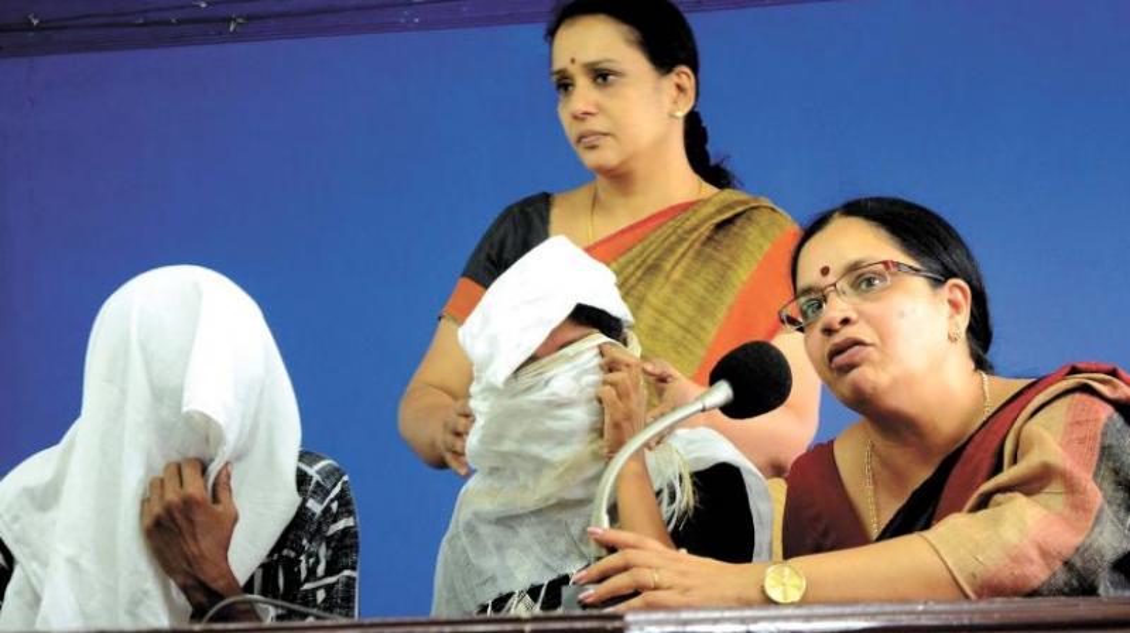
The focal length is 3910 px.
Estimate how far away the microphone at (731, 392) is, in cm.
464.1
